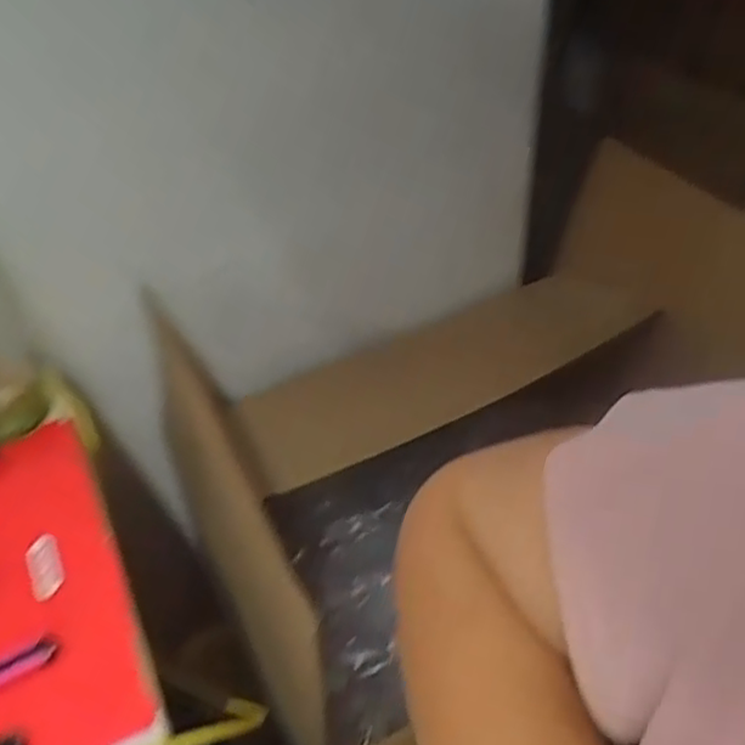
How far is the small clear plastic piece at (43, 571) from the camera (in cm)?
49.0
